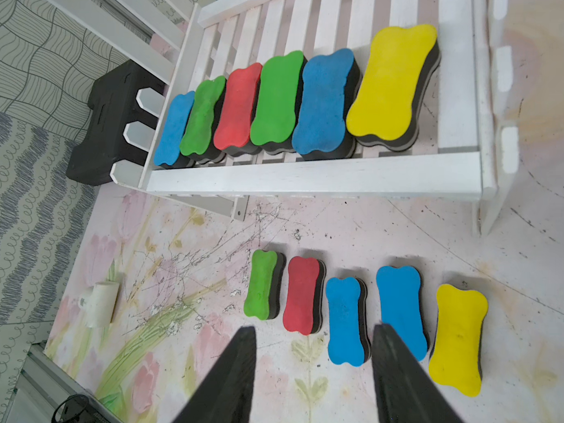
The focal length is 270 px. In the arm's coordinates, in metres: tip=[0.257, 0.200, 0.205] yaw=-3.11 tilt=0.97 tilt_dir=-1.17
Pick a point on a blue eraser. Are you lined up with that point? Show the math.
Blue eraser: at (397, 281)
Where the gripper would land if lowered straight down: (405, 324)
Error right in the picture ≈ -0.002 m
Error up in the picture ≈ 0.033 m
Picture right, in the arm's axes = (cos(yaw), sin(yaw)) = (cos(-3.11), sin(-3.11)) = (-1.000, -0.032)
Picture up, in the arm's axes = (-sin(yaw), cos(yaw)) = (0.032, -1.000)
Move = error right · picture right + error up · picture up = -0.002 · (-1.000, -0.032) + 0.033 · (0.032, -1.000) = (0.003, -0.033) m
Target = tip + move = (0.257, 0.200) + (0.003, -0.033) = (0.260, 0.167) m
Length of the move = √(0.003² + (-0.033)²) = 0.033 m
Lined up (within 0.02 m)? 0.033 ≥ 0.02, so no
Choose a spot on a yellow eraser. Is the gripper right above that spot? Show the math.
Yellow eraser: at (454, 364)
Where the gripper would land if lowered straight down: (405, 324)
Error right in the picture ≈ 0.034 m
Error up in the picture ≈ -0.026 m
Picture right, in the arm's axes = (cos(yaw), sin(yaw)) = (cos(-3.11), sin(-3.11)) = (-1.000, -0.032)
Picture up, in the arm's axes = (-sin(yaw), cos(yaw)) = (0.032, -1.000)
Move = error right · picture right + error up · picture up = 0.034 · (-1.000, -0.032) + (-0.026) · (0.032, -1.000) = (-0.035, 0.025) m
Target = tip + move = (0.257, 0.200) + (-0.035, 0.025) = (0.222, 0.225) m
Length of the move = √((-0.035)² + 0.025²) = 0.043 m
Lined up (within 0.02 m)? 0.043 ≥ 0.02, so no
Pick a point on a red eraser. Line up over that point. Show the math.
Red eraser: at (302, 318)
Where the gripper would land if lowered straight down: (405, 324)
Error right in the picture ≈ -0.102 m
Error up in the picture ≈ 0.003 m
Picture right, in the arm's axes = (cos(yaw), sin(yaw)) = (cos(-3.11), sin(-3.11)) = (-1.000, -0.032)
Picture up, in the arm's axes = (-sin(yaw), cos(yaw)) = (0.032, -1.000)
Move = error right · picture right + error up · picture up = -0.102 · (-1.000, -0.032) + 0.003 · (0.032, -1.000) = (0.102, 0.000) m
Target = tip + move = (0.257, 0.200) + (0.102, 0.000) = (0.359, 0.200) m
Length of the move = √(0.102² + 0.000²) = 0.102 m
Lined up to begin with (within 0.02 m)? 0.102 ≥ 0.02, so no
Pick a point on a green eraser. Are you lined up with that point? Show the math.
Green eraser: at (262, 303)
Where the gripper would land if lowered straight down: (405, 324)
Error right in the picture ≈ -0.154 m
Error up in the picture ≈ 0.017 m
Picture right, in the arm's axes = (cos(yaw), sin(yaw)) = (cos(-3.11), sin(-3.11)) = (-1.000, -0.032)
Picture up, in the arm's axes = (-sin(yaw), cos(yaw)) = (0.032, -1.000)
Move = error right · picture right + error up · picture up = -0.154 · (-1.000, -0.032) + 0.017 · (0.032, -1.000) = (0.155, -0.012) m
Target = tip + move = (0.257, 0.200) + (0.155, -0.012) = (0.412, 0.188) m
Length of the move = √(0.155² + (-0.012)²) = 0.155 m
Lined up (within 0.02 m)? 0.155 ≥ 0.02, so no
